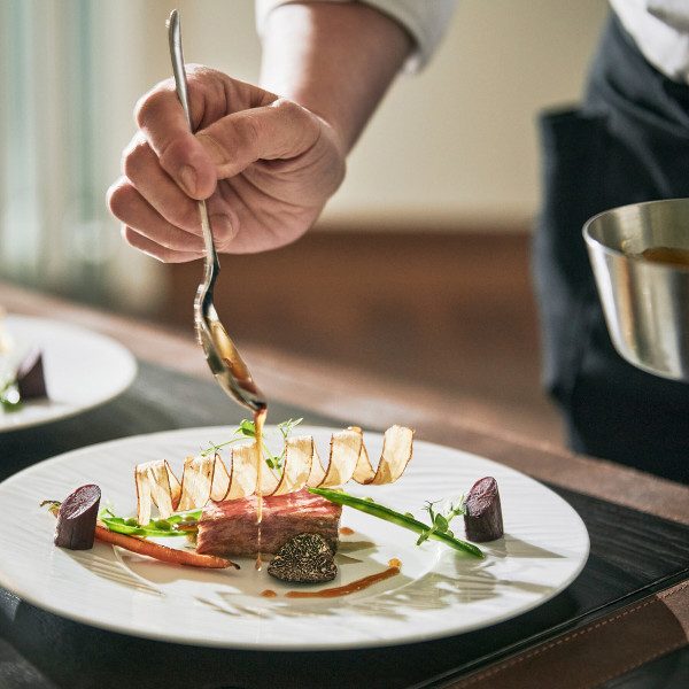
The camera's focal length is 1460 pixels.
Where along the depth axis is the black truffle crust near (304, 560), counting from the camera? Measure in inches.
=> Approximately 25.3 in
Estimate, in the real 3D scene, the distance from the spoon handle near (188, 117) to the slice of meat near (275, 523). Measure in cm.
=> Approximately 19.9 cm
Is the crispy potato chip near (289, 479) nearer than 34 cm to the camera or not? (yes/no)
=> No
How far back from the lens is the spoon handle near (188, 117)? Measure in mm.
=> Approximately 708 mm
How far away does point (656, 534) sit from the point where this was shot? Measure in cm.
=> Approximately 71.8 cm
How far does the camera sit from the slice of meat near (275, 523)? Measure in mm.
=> Approximately 688 mm
